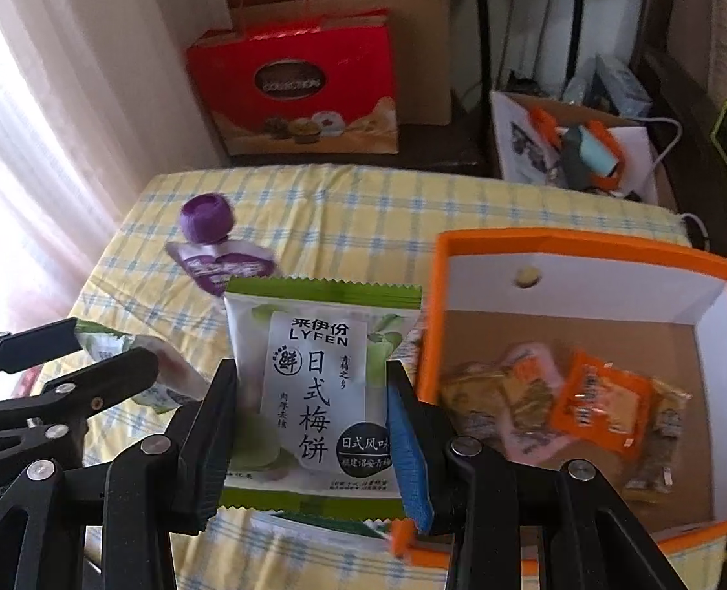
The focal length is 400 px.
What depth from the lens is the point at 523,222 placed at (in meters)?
0.33

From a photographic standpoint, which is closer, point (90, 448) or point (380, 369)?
point (380, 369)

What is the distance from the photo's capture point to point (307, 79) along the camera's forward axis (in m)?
0.55

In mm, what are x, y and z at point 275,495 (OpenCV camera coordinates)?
(-24, 60, 106)

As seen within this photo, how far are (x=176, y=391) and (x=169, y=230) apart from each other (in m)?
0.26

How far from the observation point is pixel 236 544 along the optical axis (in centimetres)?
20.3

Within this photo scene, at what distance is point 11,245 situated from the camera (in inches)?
14.15

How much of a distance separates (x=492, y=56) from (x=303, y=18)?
52.4 centimetres

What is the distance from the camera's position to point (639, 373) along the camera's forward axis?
0.24m

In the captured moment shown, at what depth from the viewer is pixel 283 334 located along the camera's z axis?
0.12 metres

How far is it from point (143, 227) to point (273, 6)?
44.0cm

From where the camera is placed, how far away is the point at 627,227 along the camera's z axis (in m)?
0.31

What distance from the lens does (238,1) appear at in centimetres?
51.6

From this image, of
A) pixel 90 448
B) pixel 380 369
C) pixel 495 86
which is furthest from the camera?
pixel 495 86

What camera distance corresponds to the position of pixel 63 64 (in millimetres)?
256

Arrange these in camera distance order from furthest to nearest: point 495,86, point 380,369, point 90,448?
point 495,86 → point 90,448 → point 380,369

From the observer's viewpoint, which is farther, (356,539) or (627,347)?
(627,347)

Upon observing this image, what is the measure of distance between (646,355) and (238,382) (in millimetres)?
288

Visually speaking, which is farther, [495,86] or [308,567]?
[495,86]

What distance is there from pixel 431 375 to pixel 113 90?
462mm

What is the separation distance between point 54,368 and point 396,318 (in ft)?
1.12

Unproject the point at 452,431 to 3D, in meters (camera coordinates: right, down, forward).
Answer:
(0.022, 0.033, 0.092)

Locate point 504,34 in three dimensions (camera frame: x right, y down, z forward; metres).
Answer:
(0.366, -0.612, 0.769)
